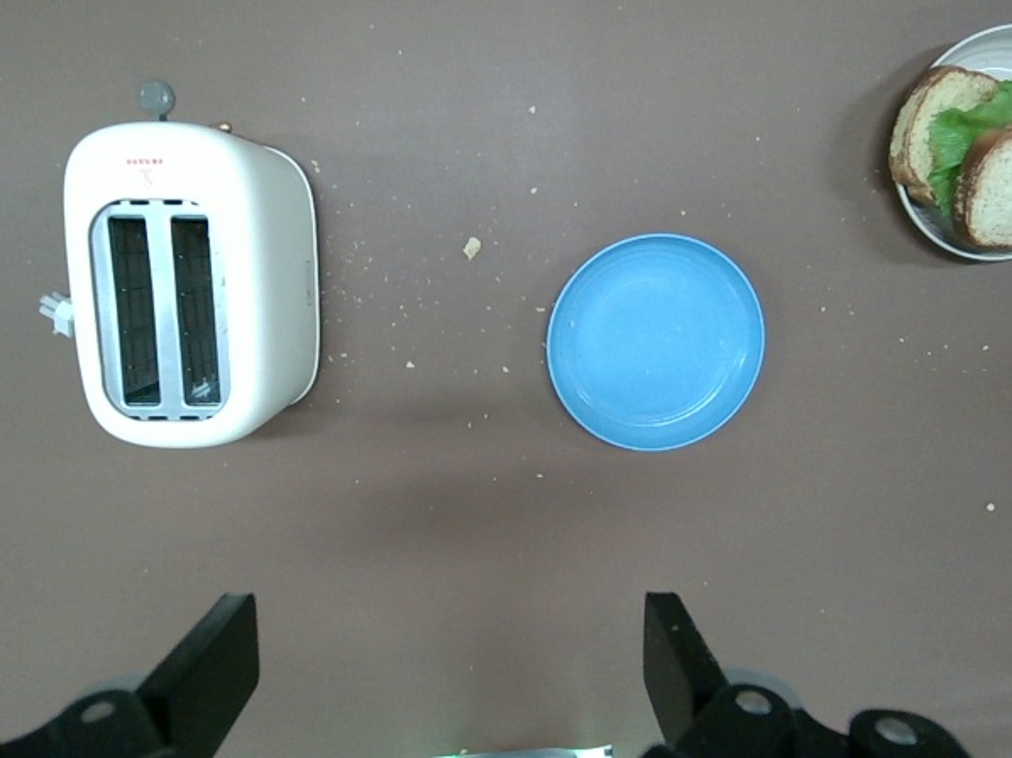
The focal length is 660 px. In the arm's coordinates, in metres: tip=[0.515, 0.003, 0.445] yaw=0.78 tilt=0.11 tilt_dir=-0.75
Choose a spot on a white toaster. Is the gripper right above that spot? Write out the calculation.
White toaster: at (190, 220)
Spot straight below the gripper: (481, 331)
Offset right in the picture ≈ -0.197 m
Offset up in the picture ≈ 0.102 m
Picture right, in the arm's axes = (cos(yaw), sin(yaw)) = (cos(0.78), sin(0.78)) = (0.711, 0.703)
Picture up, in the arm's axes = (-sin(yaw), cos(yaw)) = (-0.703, 0.711)
Move = offset right × picture right + offset up × picture up = -0.197 × (0.711, 0.703) + 0.102 × (-0.703, 0.711) = (-0.212, -0.066) m
Target = tip + move = (0.515, 0.003) + (-0.212, -0.066) = (0.303, -0.063) m
Length of the move = √((-0.212)² + (-0.066)²) = 0.222 m
Lined up (within 0.02 m)? 0.222 ≥ 0.02, so no
